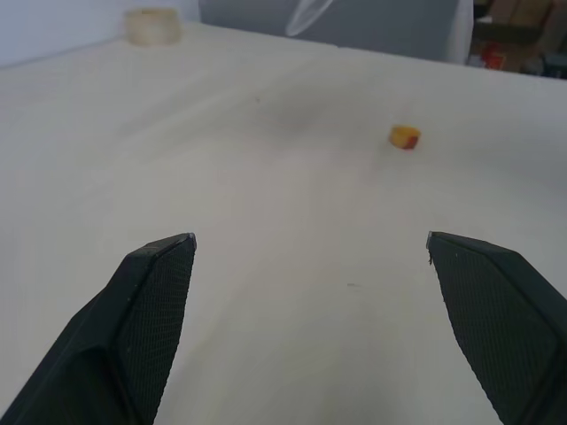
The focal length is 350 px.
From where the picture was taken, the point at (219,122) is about 400 mm away.
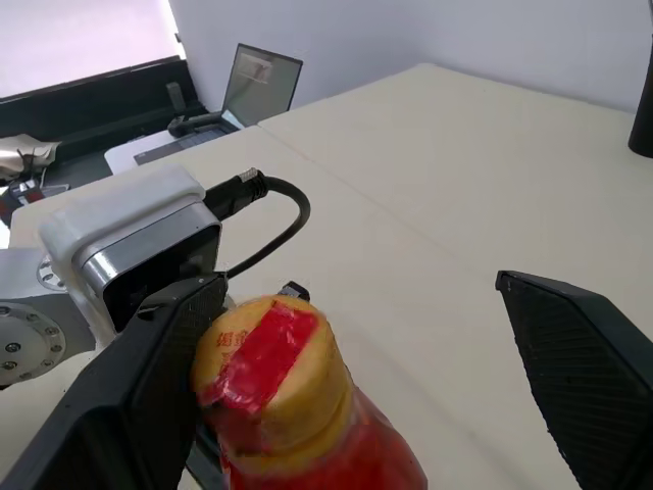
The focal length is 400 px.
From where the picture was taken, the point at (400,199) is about 458 mm away.
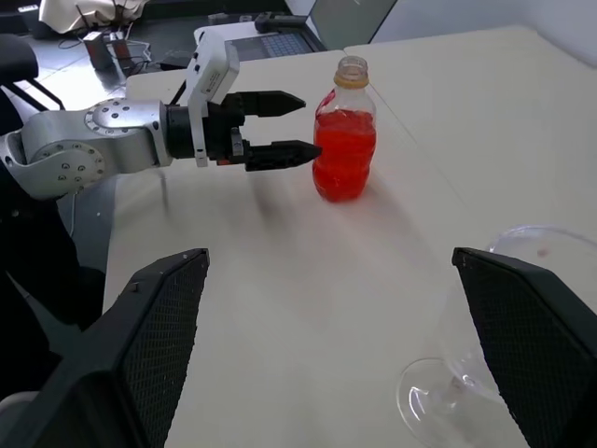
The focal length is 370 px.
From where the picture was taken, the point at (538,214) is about 407 mm away.
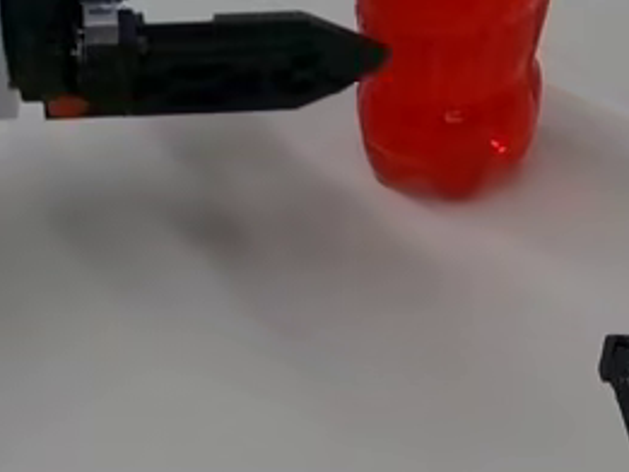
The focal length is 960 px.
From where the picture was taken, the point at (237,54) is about 267 mm away.
